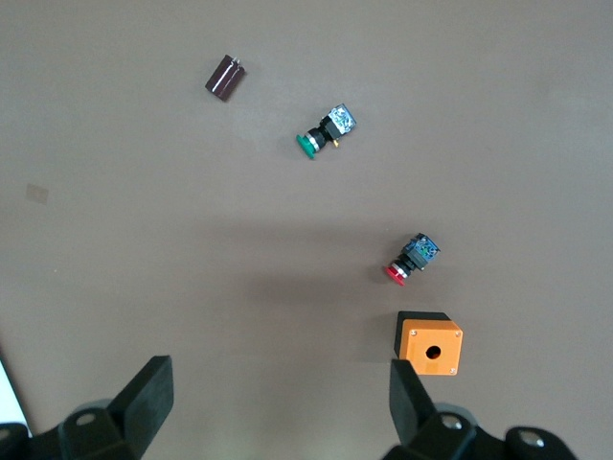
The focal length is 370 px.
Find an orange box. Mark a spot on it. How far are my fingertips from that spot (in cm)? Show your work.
Where the fingertips would meet: pixel (284, 366), depth ≈ 16.4 cm
Orange box: pixel (428, 339), depth ≈ 52.1 cm
Ahead = object depth − fingertip depth = 52.1 − 16.4 = 35.7 cm
Right of the fingertips ≈ 18.0 cm
Down from the fingertips ≈ 9.3 cm
Distance = √(ahead² + right² + down²) = √(35.7² + 18.0² + 9.3²) = 41.0 cm
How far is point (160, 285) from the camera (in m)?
0.560
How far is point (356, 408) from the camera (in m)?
0.610
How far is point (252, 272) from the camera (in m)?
0.559
